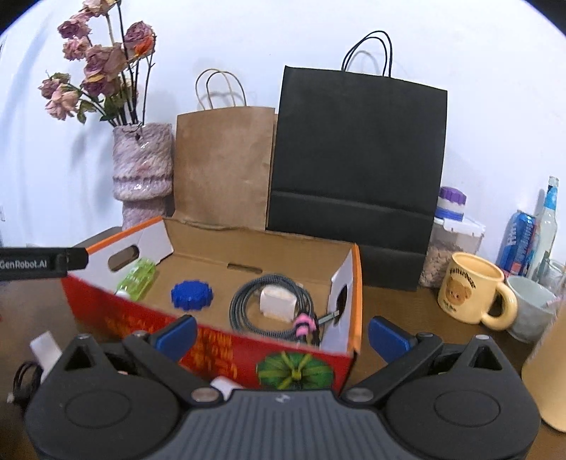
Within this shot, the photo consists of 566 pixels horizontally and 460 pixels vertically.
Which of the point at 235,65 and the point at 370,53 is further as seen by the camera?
the point at 235,65

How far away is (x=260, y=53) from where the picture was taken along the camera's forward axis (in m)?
0.401

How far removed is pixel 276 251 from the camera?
399 millimetres

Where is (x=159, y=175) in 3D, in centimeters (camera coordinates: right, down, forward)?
(-23.8, -15.2, 44.5)

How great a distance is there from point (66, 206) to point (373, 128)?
907mm

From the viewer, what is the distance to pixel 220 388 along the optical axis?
0.175 meters

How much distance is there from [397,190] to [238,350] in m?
0.307

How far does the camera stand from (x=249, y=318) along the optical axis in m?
0.310

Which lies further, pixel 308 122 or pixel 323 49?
pixel 323 49

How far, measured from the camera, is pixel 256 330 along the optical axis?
27.1 centimetres

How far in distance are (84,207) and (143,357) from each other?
0.816 meters

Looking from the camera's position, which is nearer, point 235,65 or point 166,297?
point 166,297

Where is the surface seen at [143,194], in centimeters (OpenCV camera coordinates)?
(-26.3, -11.4, 43.2)

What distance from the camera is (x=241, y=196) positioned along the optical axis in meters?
0.442

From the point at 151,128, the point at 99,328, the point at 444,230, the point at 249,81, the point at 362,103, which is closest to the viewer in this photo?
the point at 99,328

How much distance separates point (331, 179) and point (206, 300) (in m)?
0.241

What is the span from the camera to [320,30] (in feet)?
1.186

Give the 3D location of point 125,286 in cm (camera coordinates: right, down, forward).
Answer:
(-20.2, 4.0, 28.9)

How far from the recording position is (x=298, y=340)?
24.9 centimetres

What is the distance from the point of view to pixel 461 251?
361 millimetres

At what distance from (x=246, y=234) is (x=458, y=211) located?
0.342 metres

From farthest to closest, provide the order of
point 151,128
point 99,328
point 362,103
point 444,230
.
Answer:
point 151,128 → point 444,230 → point 362,103 → point 99,328

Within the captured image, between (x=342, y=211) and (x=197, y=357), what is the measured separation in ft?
0.927
